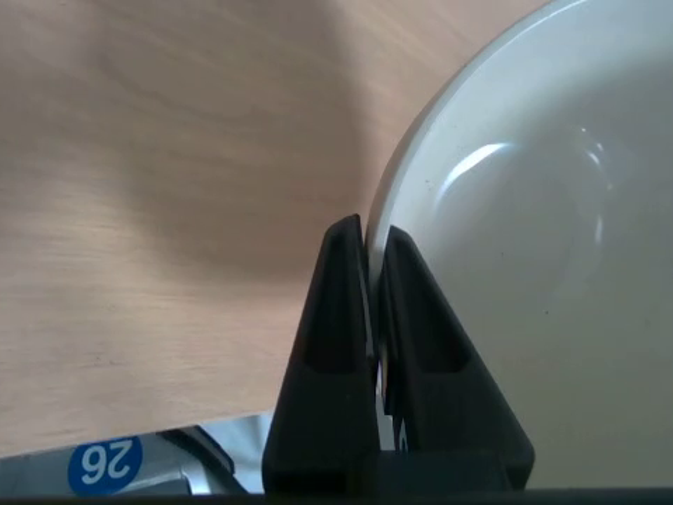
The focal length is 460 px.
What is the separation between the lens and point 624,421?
0.17 metres

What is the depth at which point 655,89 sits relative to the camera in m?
0.16

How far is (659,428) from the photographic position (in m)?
0.17

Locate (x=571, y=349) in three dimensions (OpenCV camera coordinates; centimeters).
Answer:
(9.5, 4.0, 18.5)

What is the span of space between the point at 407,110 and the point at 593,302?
114mm

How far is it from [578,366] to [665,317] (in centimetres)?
4.1

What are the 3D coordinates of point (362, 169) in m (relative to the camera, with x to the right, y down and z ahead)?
(0.011, -0.034, 0.190)

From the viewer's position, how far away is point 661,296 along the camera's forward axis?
0.18 metres

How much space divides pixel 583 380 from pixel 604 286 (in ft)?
0.13

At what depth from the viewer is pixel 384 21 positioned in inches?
7.61

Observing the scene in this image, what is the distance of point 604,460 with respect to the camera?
16.3 cm

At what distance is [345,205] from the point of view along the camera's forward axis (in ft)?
0.61

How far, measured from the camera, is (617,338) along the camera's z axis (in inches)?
7.36

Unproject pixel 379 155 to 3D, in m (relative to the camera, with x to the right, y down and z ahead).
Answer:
(0.018, -0.042, 0.198)

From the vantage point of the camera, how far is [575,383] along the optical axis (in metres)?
0.18

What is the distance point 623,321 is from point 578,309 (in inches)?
0.77

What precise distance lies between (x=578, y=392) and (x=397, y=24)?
16.9 centimetres
